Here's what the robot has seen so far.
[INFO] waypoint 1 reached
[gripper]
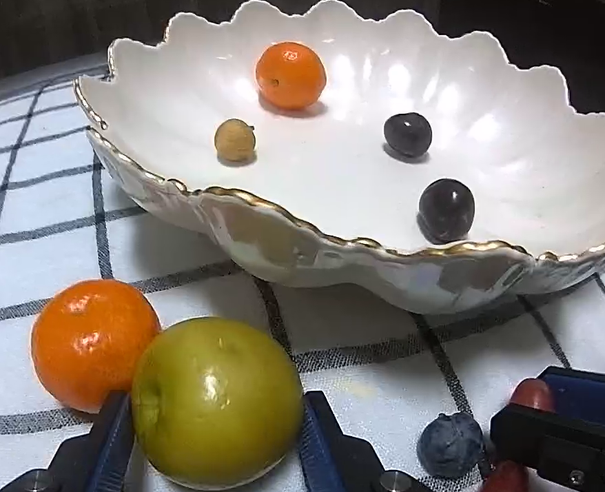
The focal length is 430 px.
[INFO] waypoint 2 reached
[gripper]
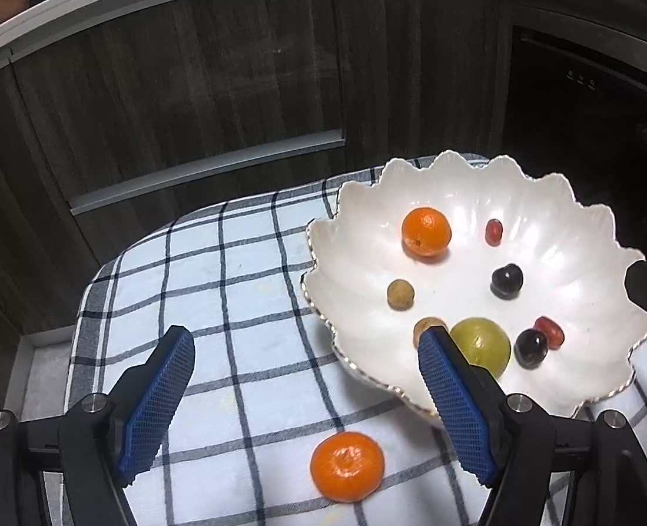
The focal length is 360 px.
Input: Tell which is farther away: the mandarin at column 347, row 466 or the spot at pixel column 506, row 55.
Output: the spot at pixel column 506, row 55
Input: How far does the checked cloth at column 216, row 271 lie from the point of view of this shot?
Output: roughly 0.347 m
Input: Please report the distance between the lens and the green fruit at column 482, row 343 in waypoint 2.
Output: roughly 0.211 m
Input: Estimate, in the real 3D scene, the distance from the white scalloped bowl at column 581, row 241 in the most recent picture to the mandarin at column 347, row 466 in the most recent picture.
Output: roughly 0.283 m
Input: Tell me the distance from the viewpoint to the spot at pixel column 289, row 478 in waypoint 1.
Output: roughly 0.115 m
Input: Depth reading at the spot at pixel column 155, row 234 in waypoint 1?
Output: roughly 0.189 m
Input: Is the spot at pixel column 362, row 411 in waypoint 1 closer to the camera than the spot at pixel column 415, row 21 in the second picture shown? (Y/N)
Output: Y
